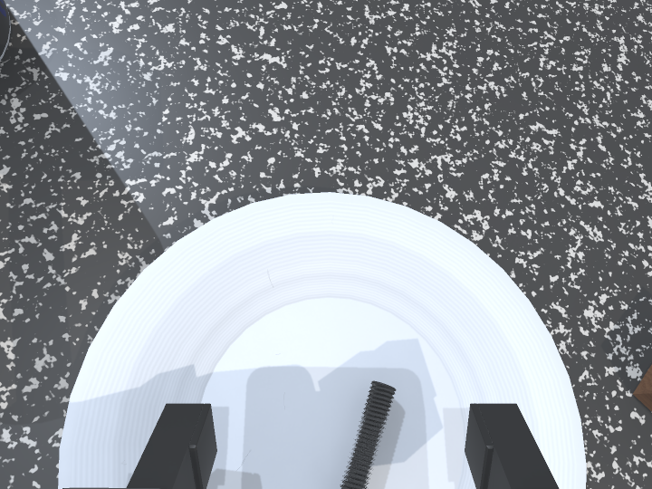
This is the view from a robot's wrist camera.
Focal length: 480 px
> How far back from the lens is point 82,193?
16.2 cm
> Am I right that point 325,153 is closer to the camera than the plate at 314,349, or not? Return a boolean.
False
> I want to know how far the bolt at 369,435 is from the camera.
13.9 cm
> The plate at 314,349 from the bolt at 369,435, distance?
3.0 cm
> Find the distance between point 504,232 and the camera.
18.1 cm
